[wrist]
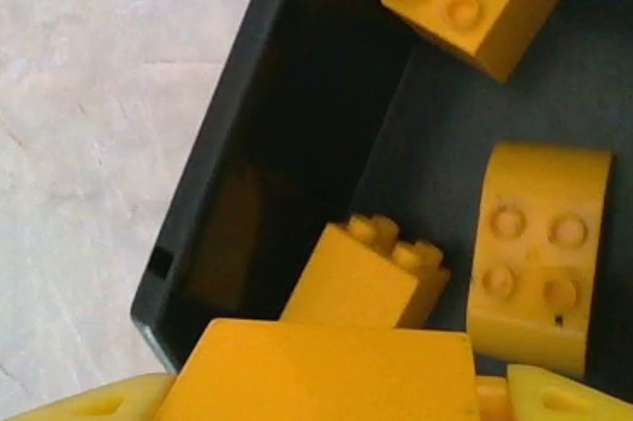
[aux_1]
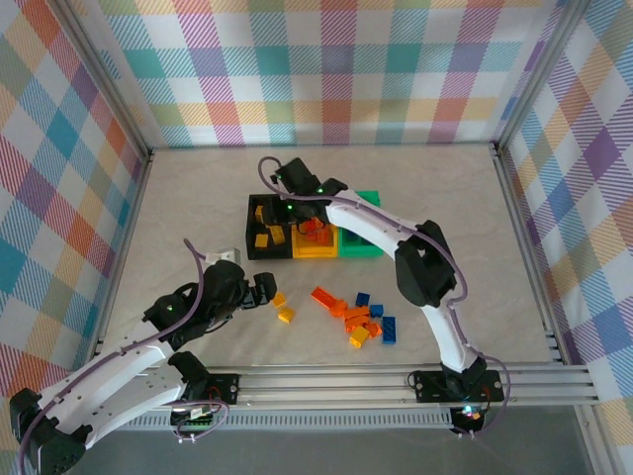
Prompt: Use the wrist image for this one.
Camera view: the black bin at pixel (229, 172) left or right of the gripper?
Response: It's left for the black bin at pixel (229, 172).

